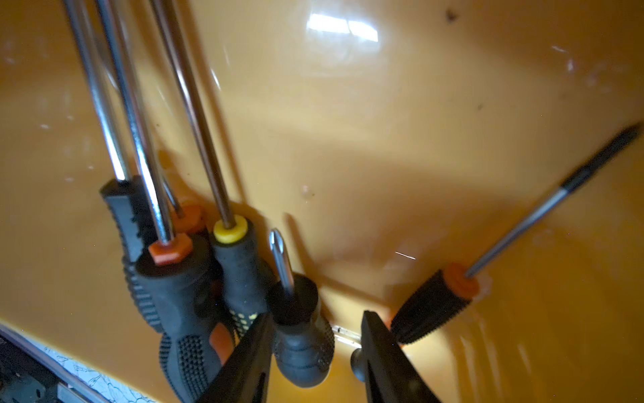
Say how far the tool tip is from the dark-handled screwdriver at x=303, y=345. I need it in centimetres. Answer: 1.8
